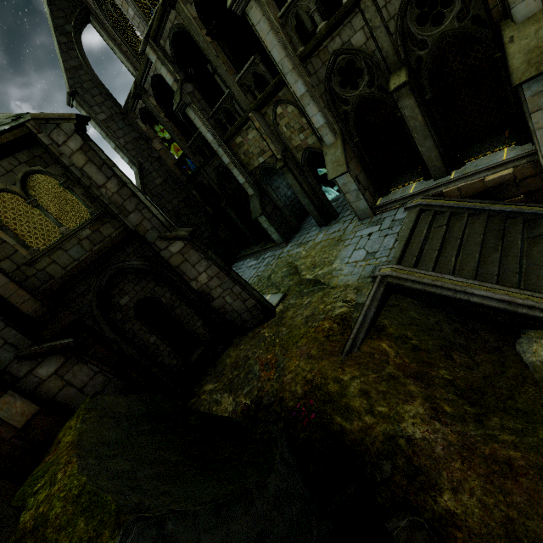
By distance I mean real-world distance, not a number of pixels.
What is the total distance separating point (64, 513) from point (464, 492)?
220 inches

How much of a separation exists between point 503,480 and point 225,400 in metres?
6.20

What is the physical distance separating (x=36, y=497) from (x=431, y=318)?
842cm

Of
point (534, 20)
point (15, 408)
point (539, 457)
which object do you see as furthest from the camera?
point (534, 20)

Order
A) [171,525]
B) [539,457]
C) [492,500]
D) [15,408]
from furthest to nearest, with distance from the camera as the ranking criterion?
[15,408] → [539,457] → [492,500] → [171,525]

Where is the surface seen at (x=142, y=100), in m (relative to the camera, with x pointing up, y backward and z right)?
(10.02, -15.91, -7.58)

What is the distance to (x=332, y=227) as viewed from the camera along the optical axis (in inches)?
550

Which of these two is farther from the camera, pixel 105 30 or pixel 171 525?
pixel 105 30

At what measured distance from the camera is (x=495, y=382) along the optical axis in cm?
605

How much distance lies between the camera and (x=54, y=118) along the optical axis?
7.23 m

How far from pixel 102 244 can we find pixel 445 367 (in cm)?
978

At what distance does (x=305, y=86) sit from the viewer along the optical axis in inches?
403

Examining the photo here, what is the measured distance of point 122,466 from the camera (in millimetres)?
3541

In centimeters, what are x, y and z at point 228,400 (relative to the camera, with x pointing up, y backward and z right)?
(-371, -778, -123)

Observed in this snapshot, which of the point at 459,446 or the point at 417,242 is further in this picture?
the point at 417,242

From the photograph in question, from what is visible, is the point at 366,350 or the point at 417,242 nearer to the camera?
the point at 366,350

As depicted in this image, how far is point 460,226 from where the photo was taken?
895 centimetres

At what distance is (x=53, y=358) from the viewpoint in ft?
19.1

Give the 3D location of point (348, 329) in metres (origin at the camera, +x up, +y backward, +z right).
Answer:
(-1.61, -7.53, 2.13)

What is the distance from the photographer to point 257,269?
16.5 m

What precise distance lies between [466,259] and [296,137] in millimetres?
8605

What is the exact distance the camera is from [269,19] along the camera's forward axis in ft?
30.8

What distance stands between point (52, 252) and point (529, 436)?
11.5 m
